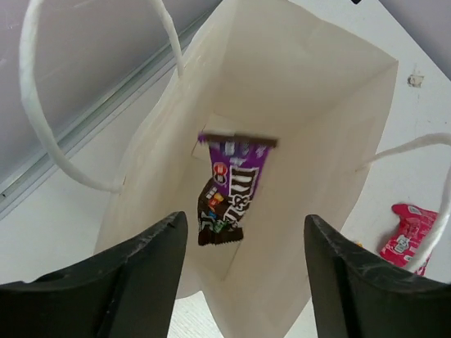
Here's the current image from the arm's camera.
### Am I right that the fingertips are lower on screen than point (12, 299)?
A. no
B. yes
A.

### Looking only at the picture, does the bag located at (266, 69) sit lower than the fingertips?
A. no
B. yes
A.

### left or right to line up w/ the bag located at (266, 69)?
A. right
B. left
A.

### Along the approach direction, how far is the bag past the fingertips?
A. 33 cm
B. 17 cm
B.

